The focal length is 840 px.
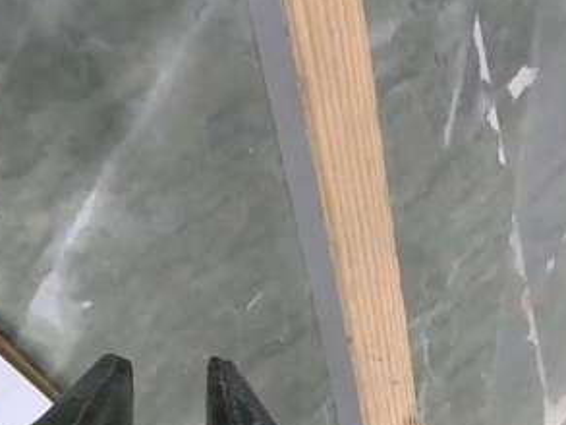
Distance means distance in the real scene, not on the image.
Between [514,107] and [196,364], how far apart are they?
0.326ft

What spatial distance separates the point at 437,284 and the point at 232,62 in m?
0.090

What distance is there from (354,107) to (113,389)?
0.092 meters

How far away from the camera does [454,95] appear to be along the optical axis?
199mm

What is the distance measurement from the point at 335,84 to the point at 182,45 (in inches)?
1.43

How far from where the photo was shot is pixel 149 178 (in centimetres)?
17.7

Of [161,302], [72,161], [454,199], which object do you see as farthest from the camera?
[454,199]

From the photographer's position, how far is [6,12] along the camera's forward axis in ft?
0.489

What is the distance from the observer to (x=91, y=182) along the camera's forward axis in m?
0.172

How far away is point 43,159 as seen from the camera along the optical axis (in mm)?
165

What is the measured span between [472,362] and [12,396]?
133mm

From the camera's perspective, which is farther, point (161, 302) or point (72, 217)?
point (161, 302)

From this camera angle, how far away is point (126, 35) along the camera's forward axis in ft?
0.526

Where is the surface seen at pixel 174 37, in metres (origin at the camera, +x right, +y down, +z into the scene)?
(-0.022, -0.034, 0.165)

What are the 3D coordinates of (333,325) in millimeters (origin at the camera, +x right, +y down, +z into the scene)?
(13, 30, 220)

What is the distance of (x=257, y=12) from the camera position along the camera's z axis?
16.9 cm

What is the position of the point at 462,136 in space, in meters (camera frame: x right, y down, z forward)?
(0.042, -0.018, 0.206)

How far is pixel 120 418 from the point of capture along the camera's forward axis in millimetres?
132

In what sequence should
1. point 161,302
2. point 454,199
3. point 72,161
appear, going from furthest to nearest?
1. point 454,199
2. point 161,302
3. point 72,161

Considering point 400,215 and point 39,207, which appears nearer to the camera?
point 39,207

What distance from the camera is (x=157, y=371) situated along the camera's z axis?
0.203m

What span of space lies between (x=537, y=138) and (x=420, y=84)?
0.041 metres
